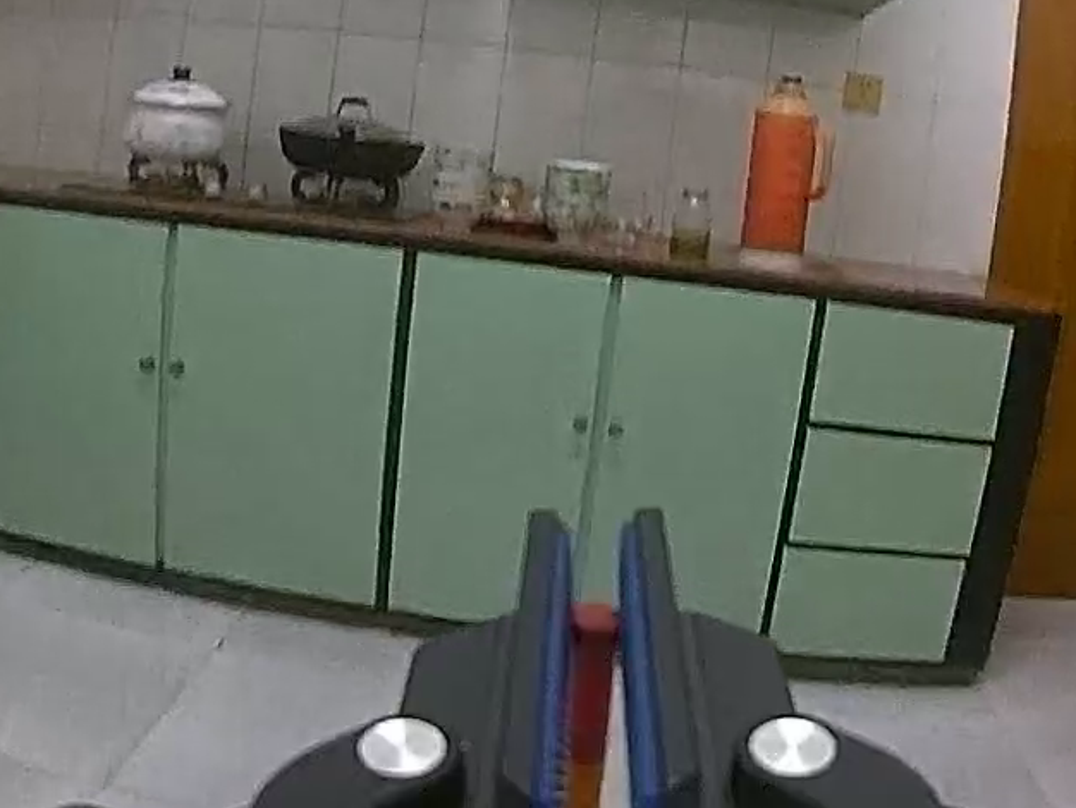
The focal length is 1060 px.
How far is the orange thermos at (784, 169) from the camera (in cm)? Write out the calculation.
Real size ≈ 33.8 cm
Edge pixels: (775, 259), (795, 76)
Size in the image = √((795 − 775)² + (259 − 76)²) = 184 px
Depth = focal length × real size ÷ size in the image = 1060 × 33.8 ÷ 184 = 194.7 cm
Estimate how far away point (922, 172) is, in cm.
236.4
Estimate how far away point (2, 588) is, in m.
1.808
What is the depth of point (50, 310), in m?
1.907
